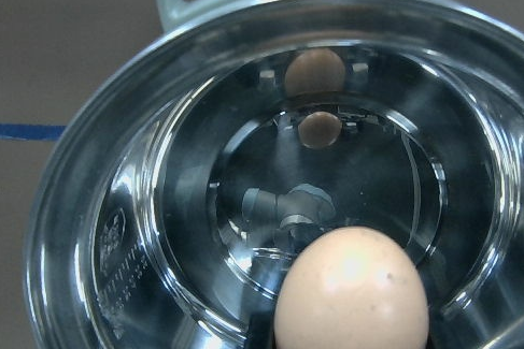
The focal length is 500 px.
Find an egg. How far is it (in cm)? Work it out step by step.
Pixel: (351, 320)
Edges: (274, 322), (427, 322)
Apparent span = 427 - 274 = 153 px
Actual span ≈ 4.1 cm
Depth = focal length × actual span / apparent span = 500 × 4.1 / 153 = 13.4 cm
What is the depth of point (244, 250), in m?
0.293
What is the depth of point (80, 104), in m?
0.298
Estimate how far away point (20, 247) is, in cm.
32.9
